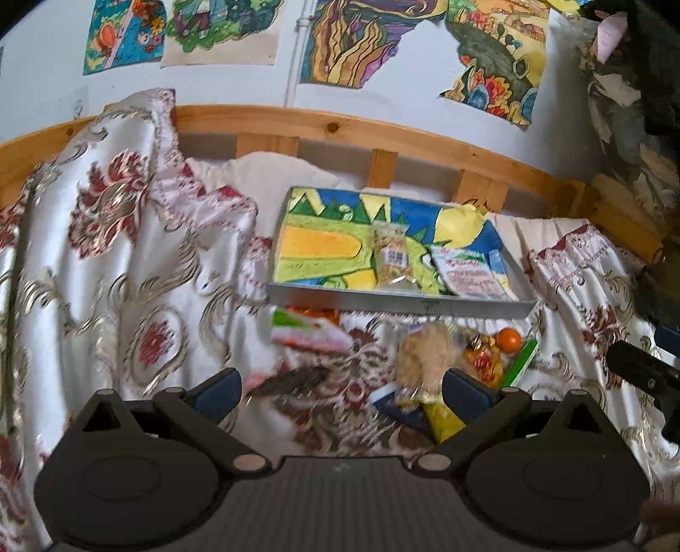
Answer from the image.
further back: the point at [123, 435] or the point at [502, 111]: point at [502, 111]
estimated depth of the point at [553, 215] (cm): 62.4
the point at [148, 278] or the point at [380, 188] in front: point at [148, 278]
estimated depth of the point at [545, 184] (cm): 57.8
